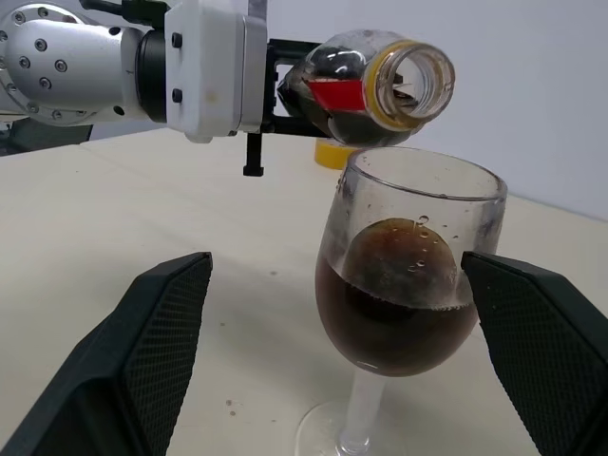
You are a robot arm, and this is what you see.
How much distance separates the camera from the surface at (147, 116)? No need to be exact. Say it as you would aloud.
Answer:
Two hundred nine millimetres.
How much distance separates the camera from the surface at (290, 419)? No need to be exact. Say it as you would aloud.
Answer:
Two hundred forty-four millimetres.
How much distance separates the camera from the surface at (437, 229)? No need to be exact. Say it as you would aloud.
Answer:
One hundred thirty-seven millimetres.
